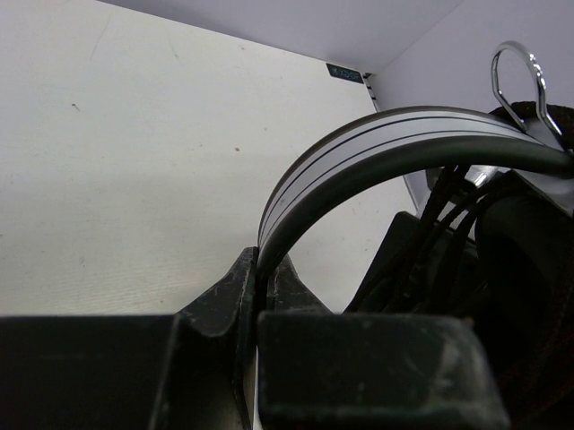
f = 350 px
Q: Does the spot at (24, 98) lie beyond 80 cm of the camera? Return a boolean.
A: False
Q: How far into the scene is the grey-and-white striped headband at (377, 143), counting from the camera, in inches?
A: 3.9 in.
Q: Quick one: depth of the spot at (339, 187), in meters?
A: 0.097 m.
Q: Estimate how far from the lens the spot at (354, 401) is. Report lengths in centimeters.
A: 3.0 cm.
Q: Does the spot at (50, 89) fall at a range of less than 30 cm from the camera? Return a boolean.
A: False
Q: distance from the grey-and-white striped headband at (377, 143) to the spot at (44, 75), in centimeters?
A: 43.0 cm.
